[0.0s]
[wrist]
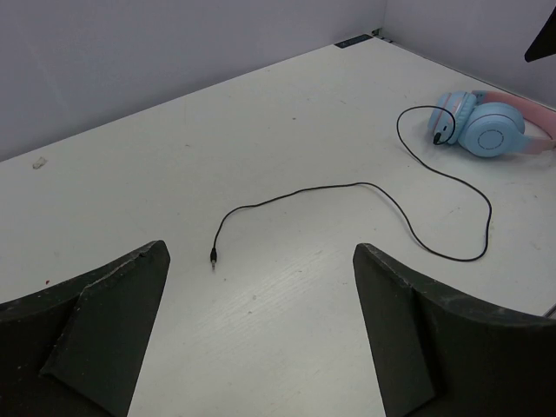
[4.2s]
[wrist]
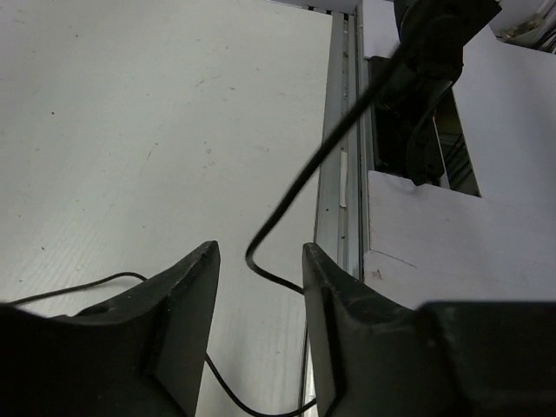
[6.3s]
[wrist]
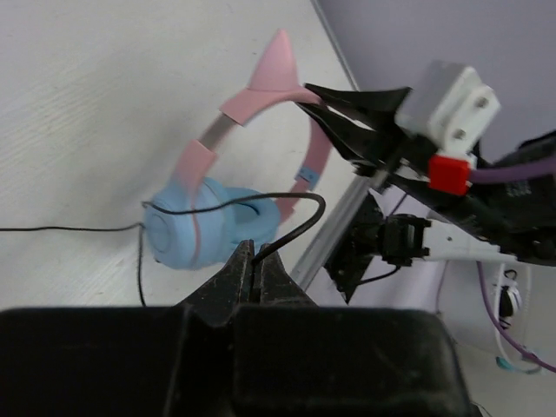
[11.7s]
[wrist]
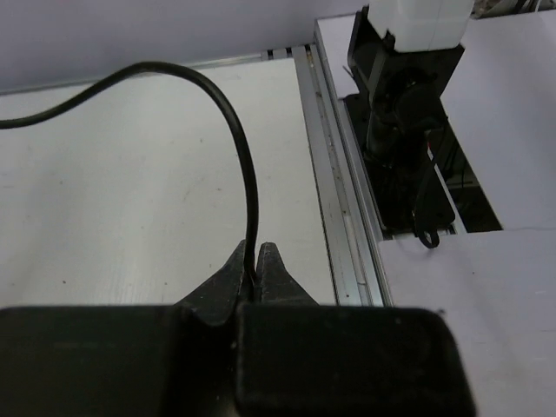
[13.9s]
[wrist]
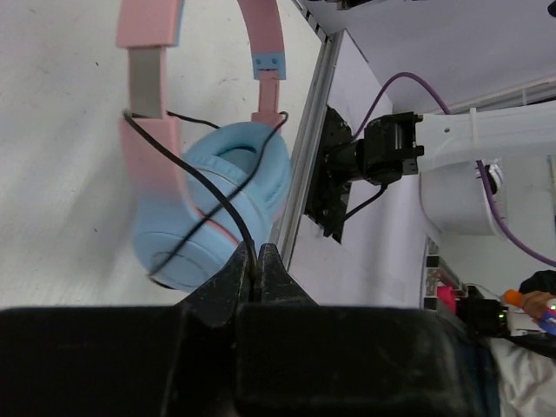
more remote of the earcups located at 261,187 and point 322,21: point 322,21
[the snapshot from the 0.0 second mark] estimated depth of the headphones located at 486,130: 50 cm
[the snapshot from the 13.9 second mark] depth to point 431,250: 89 cm
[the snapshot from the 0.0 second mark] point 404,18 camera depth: 86 cm
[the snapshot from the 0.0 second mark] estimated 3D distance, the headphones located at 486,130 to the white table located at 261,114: 38 cm
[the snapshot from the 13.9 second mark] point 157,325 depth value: 3 cm
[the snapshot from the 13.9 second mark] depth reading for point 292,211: 49 cm
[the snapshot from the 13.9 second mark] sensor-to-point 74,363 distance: 3 cm
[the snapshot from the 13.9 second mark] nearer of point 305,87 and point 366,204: point 305,87
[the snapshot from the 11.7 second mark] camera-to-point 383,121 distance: 30 cm
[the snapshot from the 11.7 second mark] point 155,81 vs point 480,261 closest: point 480,261
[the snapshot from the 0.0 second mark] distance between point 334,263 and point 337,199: 11 cm
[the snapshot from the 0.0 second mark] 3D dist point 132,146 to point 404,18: 74 cm
